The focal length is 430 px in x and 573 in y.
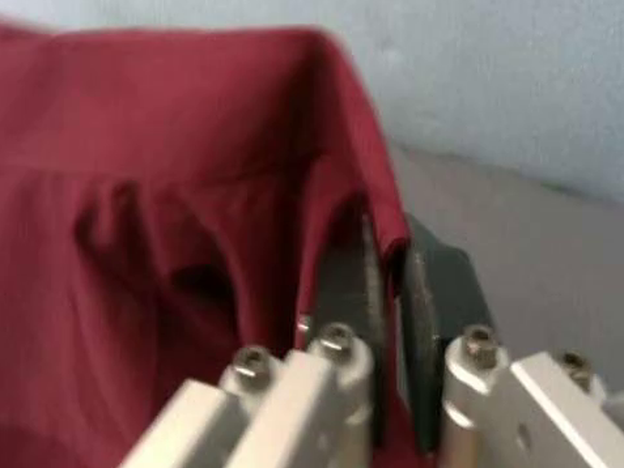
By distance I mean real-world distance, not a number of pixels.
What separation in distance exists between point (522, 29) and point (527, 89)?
0.04 meters

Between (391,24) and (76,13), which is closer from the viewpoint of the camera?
(391,24)

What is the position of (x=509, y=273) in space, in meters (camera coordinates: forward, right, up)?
(0.330, 0.160, -0.024)

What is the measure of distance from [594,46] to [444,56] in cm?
10.4

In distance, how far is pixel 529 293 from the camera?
31.9 cm

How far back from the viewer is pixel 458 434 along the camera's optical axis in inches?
3.40

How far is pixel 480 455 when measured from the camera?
0.09 meters

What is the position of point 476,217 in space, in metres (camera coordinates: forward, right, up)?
(0.364, 0.146, 0.011)

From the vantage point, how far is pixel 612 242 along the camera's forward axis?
0.34m

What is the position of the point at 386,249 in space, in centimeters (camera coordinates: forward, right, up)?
(12.1, 2.2, -0.3)

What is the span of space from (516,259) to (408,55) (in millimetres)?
154

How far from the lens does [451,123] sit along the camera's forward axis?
1.179ft

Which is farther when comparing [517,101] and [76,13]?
[76,13]

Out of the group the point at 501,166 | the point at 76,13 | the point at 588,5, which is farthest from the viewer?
the point at 76,13

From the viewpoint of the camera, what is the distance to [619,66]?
272mm

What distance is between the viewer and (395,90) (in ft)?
1.21

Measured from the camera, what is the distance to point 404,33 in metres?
0.33

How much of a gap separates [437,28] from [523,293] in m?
0.17

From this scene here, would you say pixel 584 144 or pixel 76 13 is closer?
pixel 584 144

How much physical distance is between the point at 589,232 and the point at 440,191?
13.0 cm

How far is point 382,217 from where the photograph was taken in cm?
12.8

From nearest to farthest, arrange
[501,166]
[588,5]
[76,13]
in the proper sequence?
[588,5] → [501,166] → [76,13]
